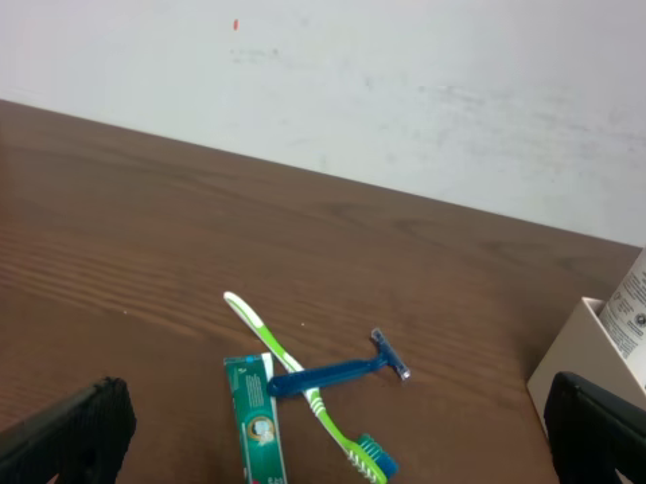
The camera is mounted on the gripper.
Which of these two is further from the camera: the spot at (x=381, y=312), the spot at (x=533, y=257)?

The spot at (x=533, y=257).

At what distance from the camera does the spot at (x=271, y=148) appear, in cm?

Roughly 61.6 cm.

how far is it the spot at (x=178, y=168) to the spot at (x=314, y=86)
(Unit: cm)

Roughly 20.2 cm.

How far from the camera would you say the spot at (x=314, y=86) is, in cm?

Roughly 56.2 cm.

